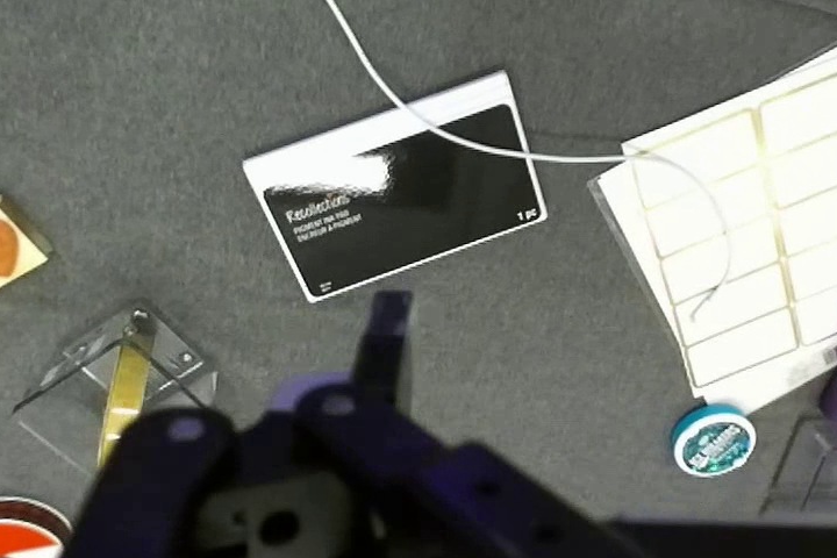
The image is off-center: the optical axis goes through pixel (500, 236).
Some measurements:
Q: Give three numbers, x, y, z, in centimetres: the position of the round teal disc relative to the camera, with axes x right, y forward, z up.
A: 20.5, 80.1, -19.3
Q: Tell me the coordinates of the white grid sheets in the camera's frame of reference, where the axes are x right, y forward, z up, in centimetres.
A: 23.1, 70.8, 1.3
